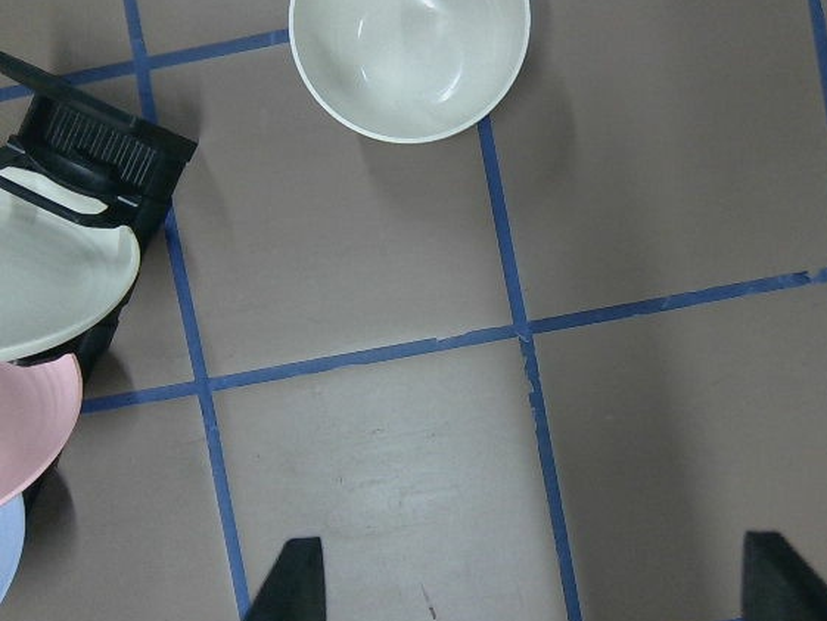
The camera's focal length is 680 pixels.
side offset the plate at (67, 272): left 28.3 cm
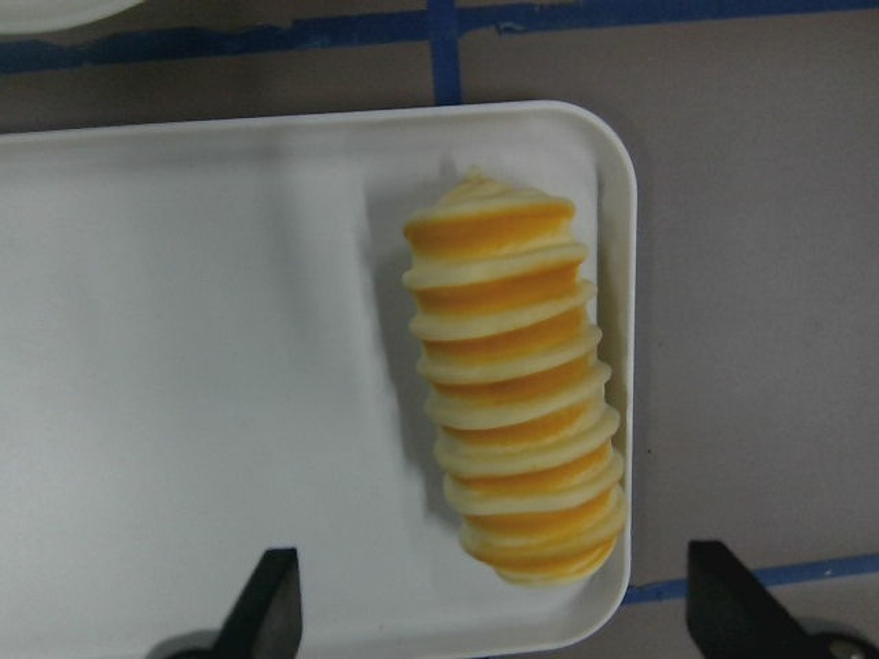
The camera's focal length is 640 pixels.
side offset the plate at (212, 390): left 10.0 cm
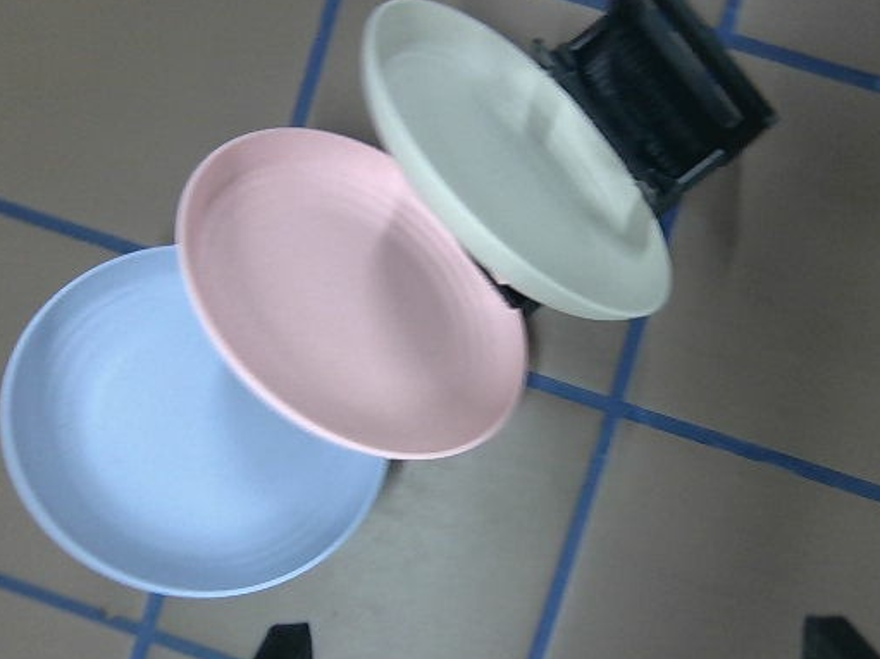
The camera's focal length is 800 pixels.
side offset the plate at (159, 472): left 20.8 cm
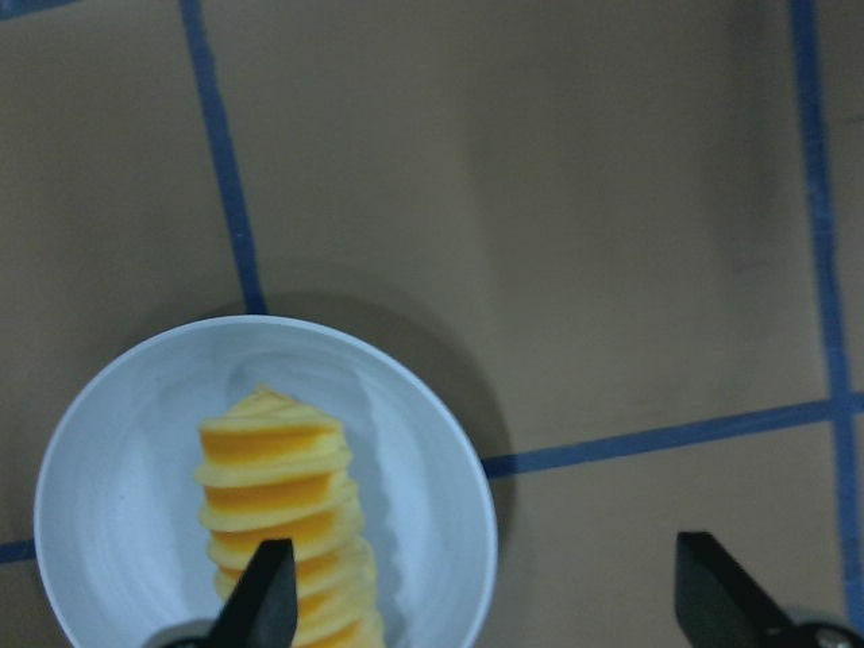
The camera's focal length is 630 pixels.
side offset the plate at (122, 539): left 15.8 cm
